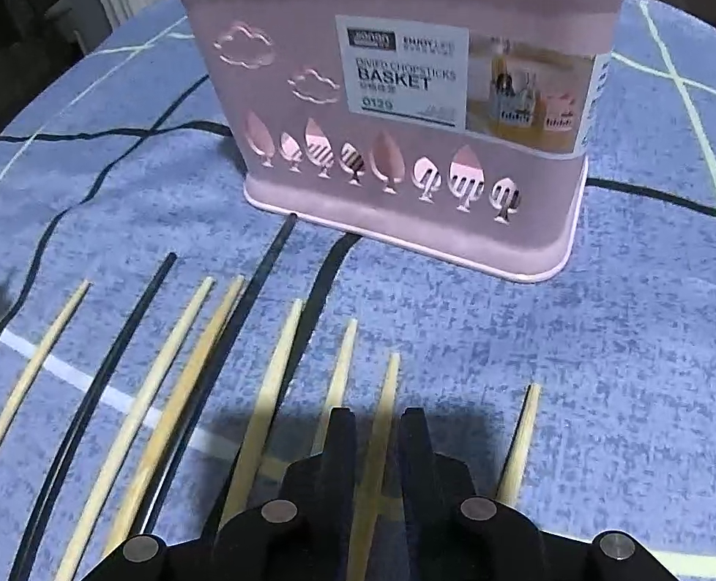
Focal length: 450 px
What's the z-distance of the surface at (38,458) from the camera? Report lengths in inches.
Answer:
5.4
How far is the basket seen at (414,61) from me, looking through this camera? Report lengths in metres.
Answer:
0.112
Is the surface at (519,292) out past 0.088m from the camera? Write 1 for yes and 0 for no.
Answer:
1
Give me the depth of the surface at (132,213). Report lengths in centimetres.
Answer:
20.7
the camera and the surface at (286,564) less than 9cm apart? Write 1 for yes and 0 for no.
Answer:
1
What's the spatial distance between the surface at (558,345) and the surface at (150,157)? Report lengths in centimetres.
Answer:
23.1
